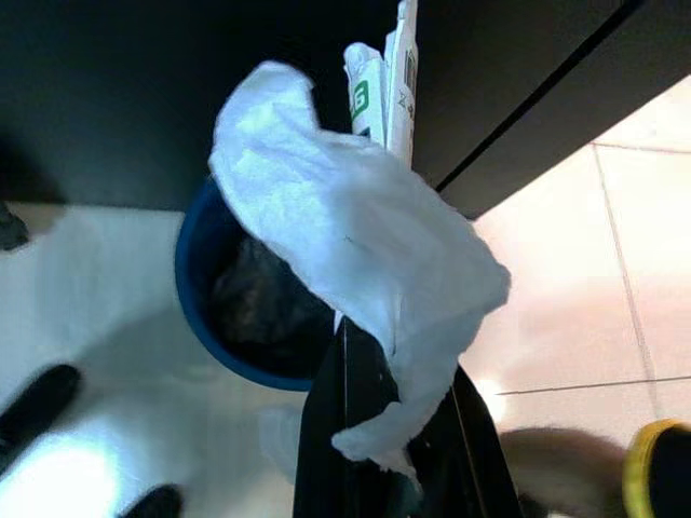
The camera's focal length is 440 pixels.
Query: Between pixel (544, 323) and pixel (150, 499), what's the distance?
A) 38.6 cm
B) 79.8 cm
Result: B)
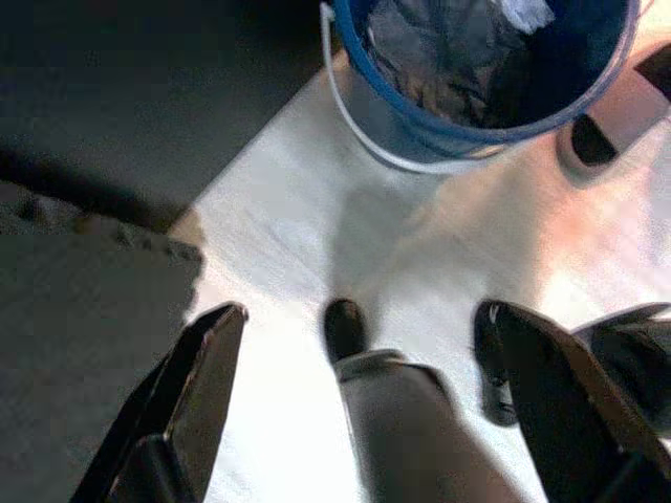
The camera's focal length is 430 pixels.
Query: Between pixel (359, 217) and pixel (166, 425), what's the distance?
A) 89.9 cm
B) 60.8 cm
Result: B)
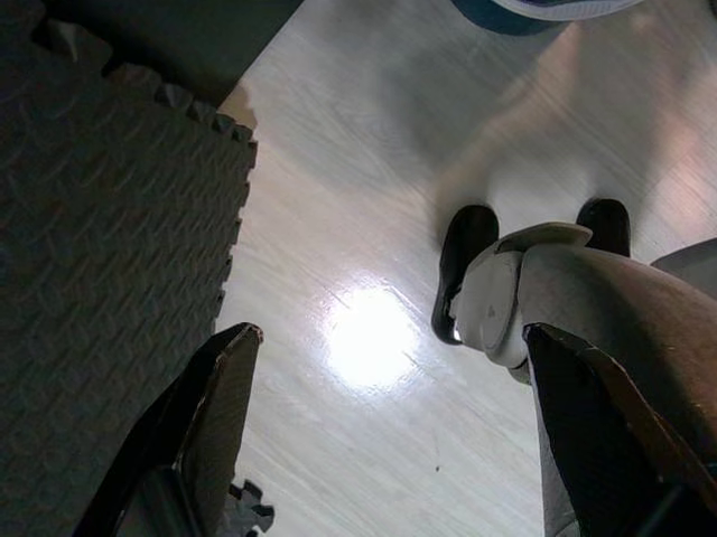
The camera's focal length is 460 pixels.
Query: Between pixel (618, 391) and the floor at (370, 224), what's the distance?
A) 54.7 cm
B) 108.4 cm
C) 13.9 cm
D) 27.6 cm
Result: A)
